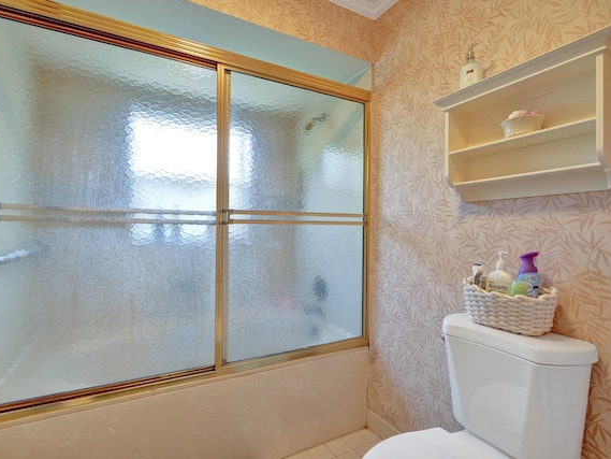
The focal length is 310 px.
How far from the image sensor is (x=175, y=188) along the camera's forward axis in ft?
4.31

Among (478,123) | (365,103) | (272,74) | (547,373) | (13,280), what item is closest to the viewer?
(547,373)

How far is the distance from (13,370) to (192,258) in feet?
2.35

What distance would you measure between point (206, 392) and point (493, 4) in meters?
1.96

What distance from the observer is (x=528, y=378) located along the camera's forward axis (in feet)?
2.99

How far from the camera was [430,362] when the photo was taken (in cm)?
144

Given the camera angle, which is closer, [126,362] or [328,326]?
[126,362]

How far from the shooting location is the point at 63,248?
113cm

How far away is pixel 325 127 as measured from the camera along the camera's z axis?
5.61 ft

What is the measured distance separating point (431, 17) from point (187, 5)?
1.10 m

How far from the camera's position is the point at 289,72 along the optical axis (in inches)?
61.1

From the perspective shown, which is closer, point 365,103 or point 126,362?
point 126,362

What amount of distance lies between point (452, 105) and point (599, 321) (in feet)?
2.82

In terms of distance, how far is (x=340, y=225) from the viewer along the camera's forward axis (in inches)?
68.3

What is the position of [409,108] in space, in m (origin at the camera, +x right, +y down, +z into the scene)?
(0.52, -0.61, 1.56)

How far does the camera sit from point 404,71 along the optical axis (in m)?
1.59

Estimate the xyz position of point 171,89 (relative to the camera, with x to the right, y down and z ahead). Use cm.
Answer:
(-58, -60, 131)

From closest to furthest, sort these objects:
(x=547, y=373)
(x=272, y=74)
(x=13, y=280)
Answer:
(x=547, y=373) < (x=13, y=280) < (x=272, y=74)

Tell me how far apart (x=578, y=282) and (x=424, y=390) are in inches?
31.9

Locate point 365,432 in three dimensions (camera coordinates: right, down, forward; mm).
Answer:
(330, 1125, 1724)

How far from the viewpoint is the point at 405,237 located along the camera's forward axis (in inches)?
62.2

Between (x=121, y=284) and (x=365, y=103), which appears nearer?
(x=121, y=284)

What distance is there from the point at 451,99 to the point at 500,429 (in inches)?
45.2
